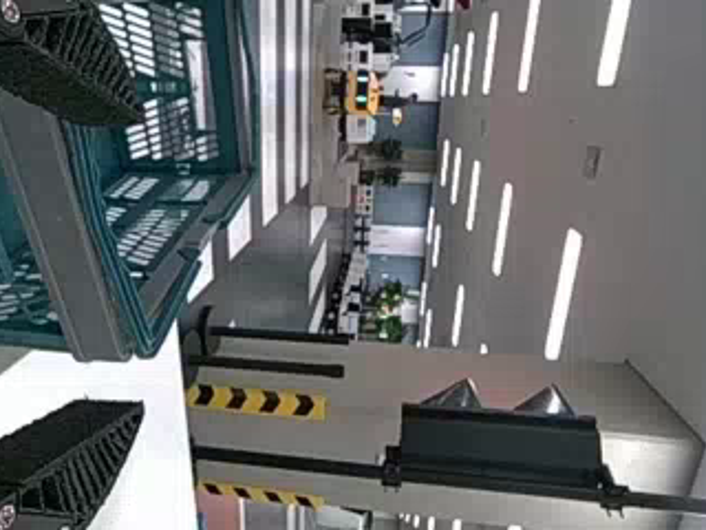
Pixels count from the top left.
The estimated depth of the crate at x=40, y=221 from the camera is 224 millimetres.
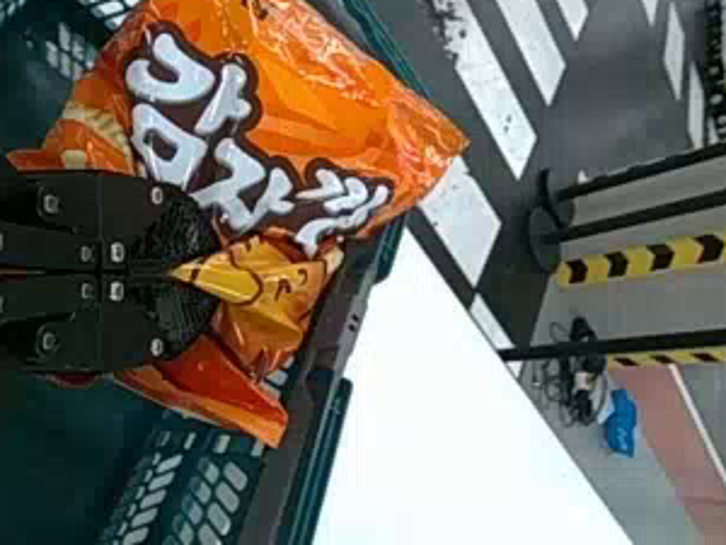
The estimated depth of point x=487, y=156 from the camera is 2265 millimetres.
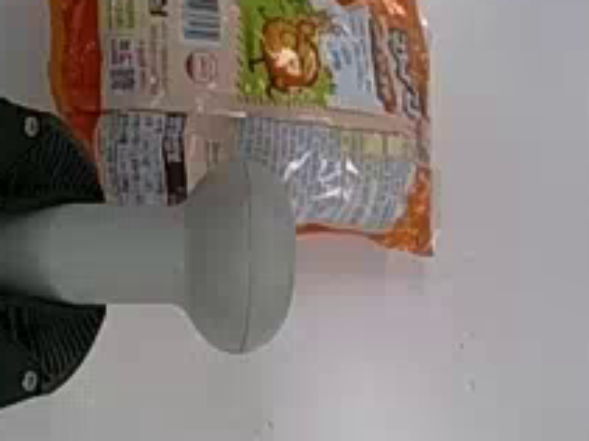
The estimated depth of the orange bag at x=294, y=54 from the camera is 300 millimetres.
